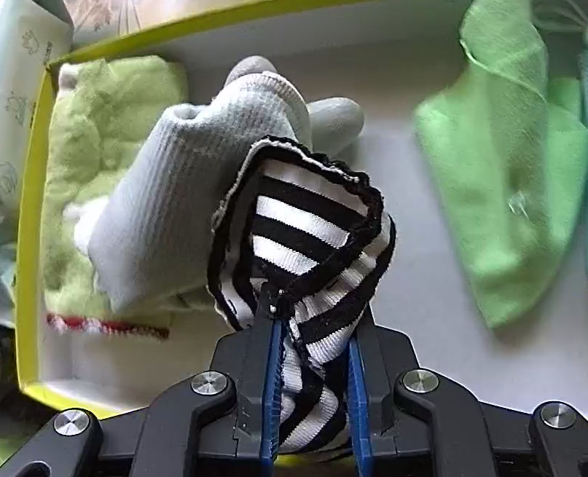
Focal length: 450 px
Which of the two, point [213, 60] or point [172, 411], is further from the camera?
Point [213, 60]

In this image, which is closer: point [374, 353] or point [539, 376]?
Point [374, 353]

How much distance separates the camera from point [522, 440]?
Roughly 0.069 m

How much distance separates the camera from point [120, 429]?
Roughly 0.076 m

Looking at this photo, what's the depth of point [127, 224]?
Roughly 0.127 m

Between point [213, 60] and point [120, 429], what's the distance?
Roughly 0.150 m

